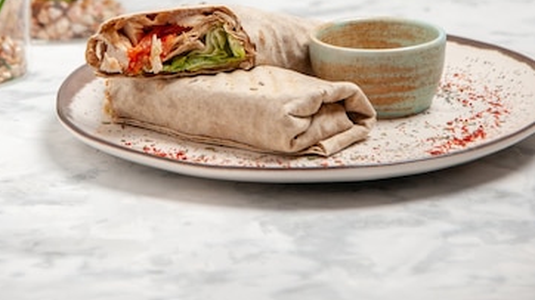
**Question:** From end to end, how long is the sliced lavash wrap at x=247, y=110? Tell me briefly.
**Answer:** 132 millimeters.

**Question:** Measure the width of the small ceramic bowl at x=383, y=61 from the image. Tell me briefly.
**Answer:** It measures about 67 millimeters.

**Question:** Depth to the sliced lavash wrap at x=247, y=110, please. Tell me briefly.
**Answer:** It's 1180 millimeters away.

